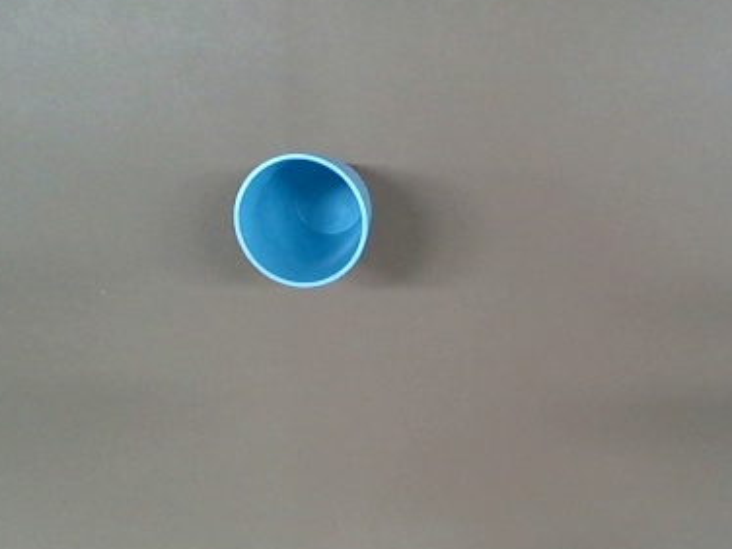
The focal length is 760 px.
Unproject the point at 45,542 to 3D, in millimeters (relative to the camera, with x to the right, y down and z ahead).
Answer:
(-263, 222, 643)

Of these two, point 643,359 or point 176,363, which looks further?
point 176,363

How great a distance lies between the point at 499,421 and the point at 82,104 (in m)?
0.380

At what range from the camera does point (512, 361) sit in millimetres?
561

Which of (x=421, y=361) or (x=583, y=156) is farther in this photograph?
(x=421, y=361)

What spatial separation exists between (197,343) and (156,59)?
20.6cm

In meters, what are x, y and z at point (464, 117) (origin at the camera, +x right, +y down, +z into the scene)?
(0.069, -0.109, 0.529)

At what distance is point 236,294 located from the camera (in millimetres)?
578

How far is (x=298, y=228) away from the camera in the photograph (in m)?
0.545

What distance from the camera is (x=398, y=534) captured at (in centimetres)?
60.4

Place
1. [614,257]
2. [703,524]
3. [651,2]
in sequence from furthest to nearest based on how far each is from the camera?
[703,524] → [614,257] → [651,2]

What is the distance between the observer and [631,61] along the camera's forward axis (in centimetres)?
50.6

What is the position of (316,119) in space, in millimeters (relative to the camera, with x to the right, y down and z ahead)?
(-33, -108, 543)

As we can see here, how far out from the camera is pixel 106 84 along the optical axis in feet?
1.825

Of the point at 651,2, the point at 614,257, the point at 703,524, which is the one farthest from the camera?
the point at 703,524

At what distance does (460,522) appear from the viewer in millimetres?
595

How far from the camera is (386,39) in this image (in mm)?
525

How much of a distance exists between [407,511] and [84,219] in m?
0.331

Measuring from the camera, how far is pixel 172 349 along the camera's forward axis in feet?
1.946

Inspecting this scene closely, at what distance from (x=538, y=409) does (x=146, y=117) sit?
1.169 ft

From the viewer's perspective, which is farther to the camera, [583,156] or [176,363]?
[176,363]

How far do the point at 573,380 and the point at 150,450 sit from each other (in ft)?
1.105

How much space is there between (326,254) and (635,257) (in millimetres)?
223
